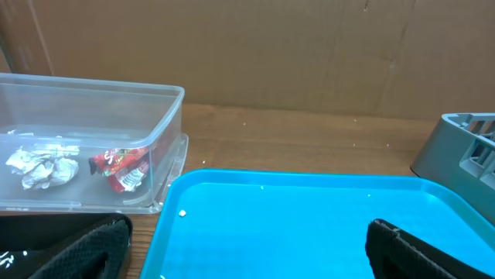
Query: How far the fingers are from the grey plastic dish rack at pixel (x=454, y=162)?
Result: 0.409 m.
